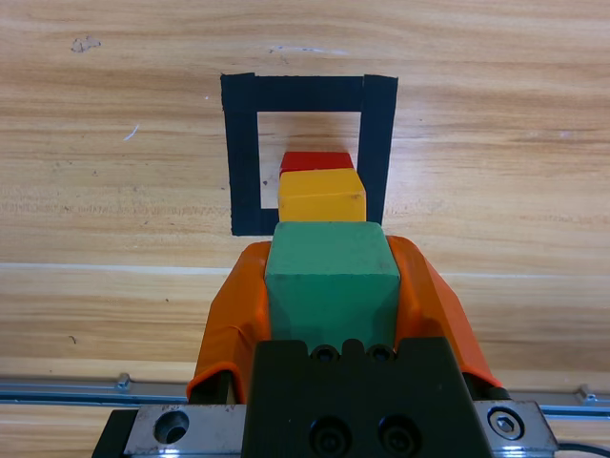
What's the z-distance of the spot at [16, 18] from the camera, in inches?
8.1 in
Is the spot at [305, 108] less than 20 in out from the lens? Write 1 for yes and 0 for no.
1
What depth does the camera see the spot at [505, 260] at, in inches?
10.4 in
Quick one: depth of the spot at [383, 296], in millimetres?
112 mm
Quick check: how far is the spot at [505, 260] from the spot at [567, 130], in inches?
3.7 in
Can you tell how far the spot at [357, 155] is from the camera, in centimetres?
23.5 cm
